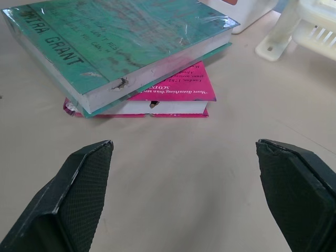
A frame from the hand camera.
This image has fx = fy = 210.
Distance of the spot at pixel (277, 176) from camera < 5 inches? Answer: Yep.
How far from the spot at pixel (277, 176) is the book near (120, 42) (inches)? Use a full sentence. Answer: In the real scene, the book near (120, 42) and the spot at pixel (277, 176) are separated by 7.9 inches, point to point.
is the spot at pixel (85, 123) further away than 6 inches from cam Answer: Yep.
What's the range from the camera to the spot at pixel (95, 225) (inches)? Use a full sentence. Answer: The photo places the spot at pixel (95, 225) at a depth of 3.0 inches.
Distance of the spot at pixel (95, 225) relative to the spot at pixel (85, 123) (inches)? Use a full sentence. Answer: The segment joining the spot at pixel (85, 123) and the spot at pixel (95, 225) has a length of 6.1 inches.
how about the spot at pixel (73, 15), is it farther than 4.3 inches from the camera Answer: Yep.
Work out how far the book near (120, 42) is from the camera's viewpoint. Give it in inches. Tell me briefly. Answer: The camera depth at the book near (120, 42) is 8.7 inches.
